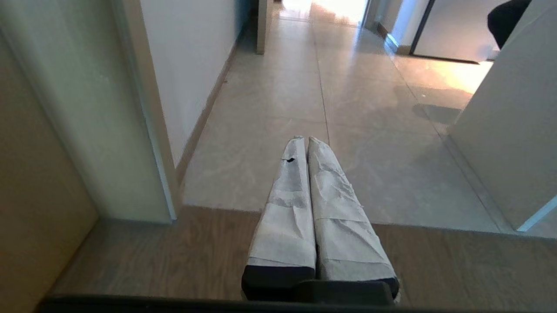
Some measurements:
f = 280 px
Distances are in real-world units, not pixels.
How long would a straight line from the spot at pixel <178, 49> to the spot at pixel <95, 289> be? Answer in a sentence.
The spot at pixel <178, 49> and the spot at pixel <95, 289> sit about 75.2 centimeters from each other.

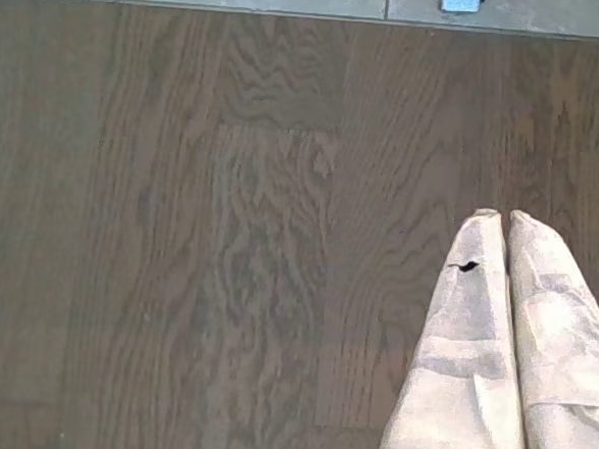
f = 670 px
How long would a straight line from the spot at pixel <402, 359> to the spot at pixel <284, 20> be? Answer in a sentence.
The spot at pixel <402, 359> and the spot at pixel <284, 20> sit about 39.5 centimeters from each other.

